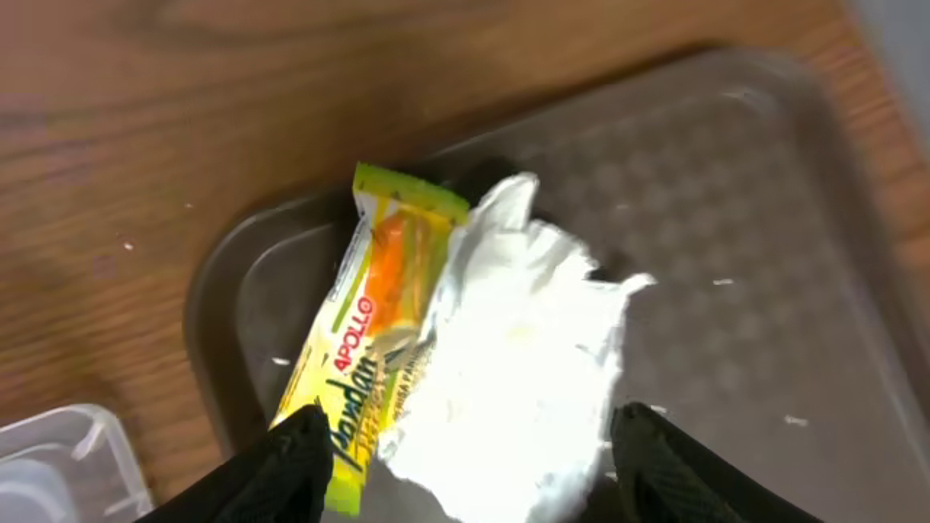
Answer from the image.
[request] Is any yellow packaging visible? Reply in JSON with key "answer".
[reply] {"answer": "yes"}
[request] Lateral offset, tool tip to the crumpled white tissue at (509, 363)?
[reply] Right: 0.7 in
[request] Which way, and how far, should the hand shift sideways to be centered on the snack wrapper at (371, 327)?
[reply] Left: 1.5 in
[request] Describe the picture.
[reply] Two dark gripper fingers reach toward a yellow Apollo snack wrapper and a crumpled white item in a dark tray on a brown surface, with part of a clear container at the lower left.
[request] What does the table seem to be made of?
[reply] The table seems to be made of wood.
